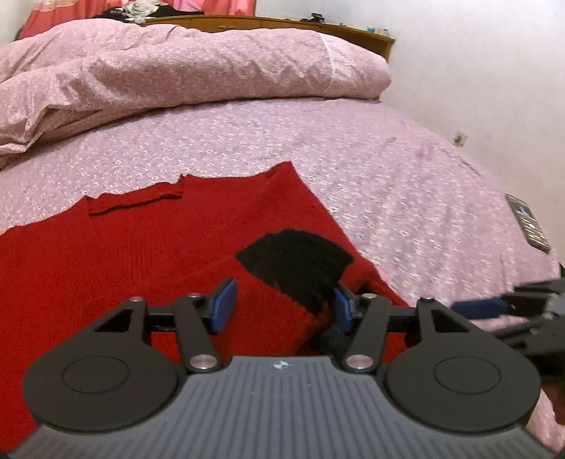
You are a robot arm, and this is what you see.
Where in the image can you see the red sweater?
=> x=106, y=254
Find the real distance, not the image one, between the spot at pixel x=180, y=435 and the spot at pixel x=64, y=286.
=> That's roughly 23.2 cm.
Between the spot at pixel x=102, y=320 and the spot at pixel x=309, y=87, how far is it?
=> Approximately 72.0 cm.
Point to a bed, then give the depth in cm.
=> x=388, y=170, 40.8 cm
